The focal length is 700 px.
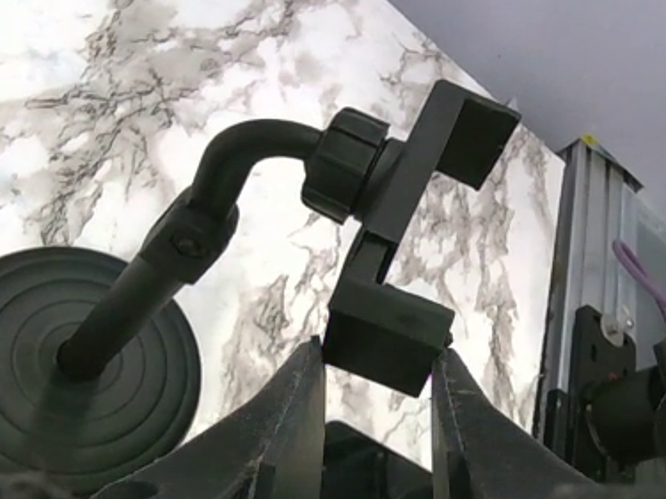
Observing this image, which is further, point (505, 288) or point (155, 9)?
point (505, 288)

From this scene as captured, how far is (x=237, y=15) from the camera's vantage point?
1.552ft

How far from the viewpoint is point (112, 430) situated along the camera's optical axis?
0.991 ft

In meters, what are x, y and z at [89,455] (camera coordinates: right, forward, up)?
(-0.099, 0.293, -0.085)

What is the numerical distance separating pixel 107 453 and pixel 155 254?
0.13 m

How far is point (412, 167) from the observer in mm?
155

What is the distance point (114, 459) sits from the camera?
0.30m

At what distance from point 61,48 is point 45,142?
0.200 ft

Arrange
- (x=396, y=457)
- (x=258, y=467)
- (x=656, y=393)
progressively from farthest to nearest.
(x=656, y=393) → (x=396, y=457) → (x=258, y=467)

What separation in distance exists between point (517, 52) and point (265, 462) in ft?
2.01

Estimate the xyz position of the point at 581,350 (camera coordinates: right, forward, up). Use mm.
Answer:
(196, 528, -80)

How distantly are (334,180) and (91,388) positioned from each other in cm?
19.1

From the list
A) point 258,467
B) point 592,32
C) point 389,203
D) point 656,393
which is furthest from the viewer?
point 592,32

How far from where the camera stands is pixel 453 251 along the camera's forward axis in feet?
1.64

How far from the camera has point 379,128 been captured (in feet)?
0.54

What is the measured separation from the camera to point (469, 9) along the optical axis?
0.61 m

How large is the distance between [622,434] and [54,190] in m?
0.39

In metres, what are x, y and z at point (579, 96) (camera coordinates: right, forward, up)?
(0.236, 0.649, 0.146)

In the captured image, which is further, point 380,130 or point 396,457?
point 396,457

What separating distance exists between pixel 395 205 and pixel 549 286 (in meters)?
0.44

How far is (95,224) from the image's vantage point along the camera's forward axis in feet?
1.16

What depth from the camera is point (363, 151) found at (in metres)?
0.16

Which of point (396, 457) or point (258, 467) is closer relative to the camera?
point (258, 467)
